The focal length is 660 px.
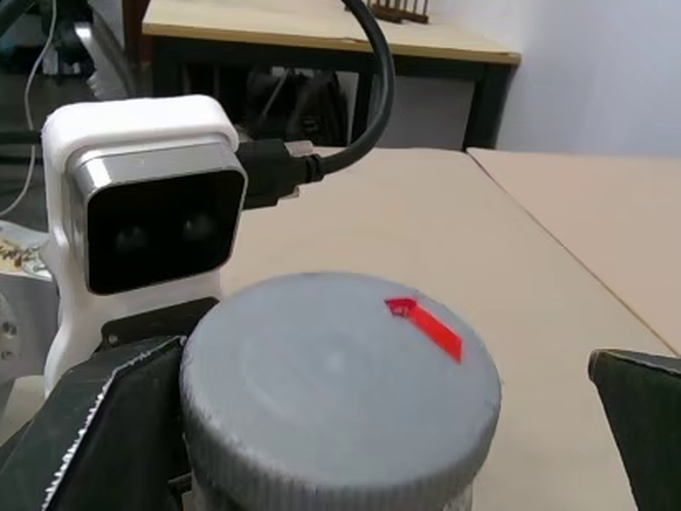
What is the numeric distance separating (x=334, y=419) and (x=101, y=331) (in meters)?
0.11

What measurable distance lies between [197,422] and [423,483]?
3.0cm

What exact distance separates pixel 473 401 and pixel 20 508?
58 mm

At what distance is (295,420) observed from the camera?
3.26 inches

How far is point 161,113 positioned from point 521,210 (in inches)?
19.95

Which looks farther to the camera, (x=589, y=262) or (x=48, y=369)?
(x=589, y=262)

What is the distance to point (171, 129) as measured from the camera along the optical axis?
159 mm

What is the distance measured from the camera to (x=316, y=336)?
0.10m

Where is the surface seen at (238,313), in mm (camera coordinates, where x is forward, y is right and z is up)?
(100, -15, -9)

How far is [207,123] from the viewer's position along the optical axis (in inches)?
6.44

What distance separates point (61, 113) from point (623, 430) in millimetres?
138

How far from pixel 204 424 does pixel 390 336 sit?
0.102 feet

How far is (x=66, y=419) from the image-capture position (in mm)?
66

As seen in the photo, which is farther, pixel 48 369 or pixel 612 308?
pixel 612 308

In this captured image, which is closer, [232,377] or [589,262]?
[232,377]

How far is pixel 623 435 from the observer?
90 millimetres

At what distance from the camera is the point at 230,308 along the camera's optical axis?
10.1 cm

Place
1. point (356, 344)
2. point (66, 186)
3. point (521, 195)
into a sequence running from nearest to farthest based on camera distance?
point (356, 344)
point (66, 186)
point (521, 195)

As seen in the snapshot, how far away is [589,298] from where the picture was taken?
1.566 ft

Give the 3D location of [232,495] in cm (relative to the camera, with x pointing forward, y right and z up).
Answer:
(8.2, -1.4, -3.1)

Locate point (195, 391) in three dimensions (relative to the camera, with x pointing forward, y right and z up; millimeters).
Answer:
(86, -19, -18)

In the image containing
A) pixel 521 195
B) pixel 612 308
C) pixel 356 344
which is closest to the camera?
pixel 356 344

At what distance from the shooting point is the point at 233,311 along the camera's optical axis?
0.10 meters
